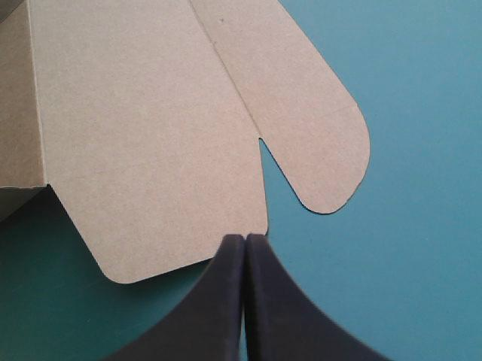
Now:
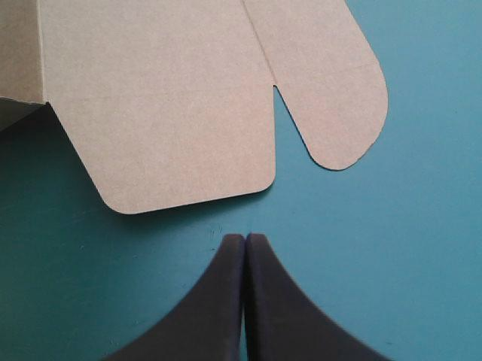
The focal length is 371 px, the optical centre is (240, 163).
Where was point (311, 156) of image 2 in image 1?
[301, 202]
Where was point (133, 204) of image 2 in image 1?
[132, 272]
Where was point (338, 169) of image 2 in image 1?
[329, 212]
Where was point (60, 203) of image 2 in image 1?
[65, 279]
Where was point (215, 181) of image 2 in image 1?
[210, 240]
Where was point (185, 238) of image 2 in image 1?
hidden
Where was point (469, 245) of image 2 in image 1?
[471, 275]
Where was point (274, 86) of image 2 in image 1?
[259, 138]
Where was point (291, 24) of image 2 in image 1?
[270, 79]
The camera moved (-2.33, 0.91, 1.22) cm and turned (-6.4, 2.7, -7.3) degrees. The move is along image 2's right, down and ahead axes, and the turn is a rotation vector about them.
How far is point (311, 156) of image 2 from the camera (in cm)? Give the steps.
Match in image 1: (301, 202)
Lens distortion: small
Without the rotation = (301, 202) rotated by (6.4, -2.7, 7.3) degrees = (280, 167)
Parallax in x = 280 − 311 = -31 px
Pixels from centre = 280 − 240 = 40 px
Depth = (focal length × move right − pixels from centre × move ahead) / parallax = (371 × (-2.33) − 40 × 1.22) / (-31) = (-864.43 − 48.8) / (-31) = -913.23 / (-31) = 29.5 cm
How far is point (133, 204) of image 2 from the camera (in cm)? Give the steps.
Match in image 1: (132, 272)
Lens distortion: small
Without the rotation = (132, 272) rotated by (6.4, -2.7, 7.3) degrees = (105, 214)
Parallax in x = 105 − 133 = -28 px
Pixels from centre = 105 − 240 = -135 px
Depth = (focal length × move right − pixels from centre × move ahead) / parallax = (371 × (-2.33) − (-135) × 1.22) / (-28) = (-864.43 − (-164.7)) / (-28) = -699.73 / (-28) = 25.0 cm
